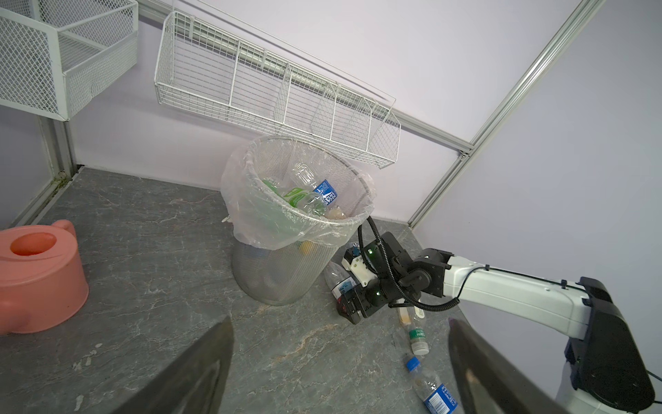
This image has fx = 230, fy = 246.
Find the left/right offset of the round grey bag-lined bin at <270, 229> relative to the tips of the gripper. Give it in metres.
left: 0.100
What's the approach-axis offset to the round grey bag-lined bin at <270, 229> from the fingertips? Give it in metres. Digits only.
0.247
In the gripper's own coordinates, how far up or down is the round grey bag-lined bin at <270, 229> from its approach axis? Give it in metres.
down: 0.110
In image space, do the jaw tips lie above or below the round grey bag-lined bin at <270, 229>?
below
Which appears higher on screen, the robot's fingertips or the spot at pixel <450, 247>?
the spot at pixel <450, 247>
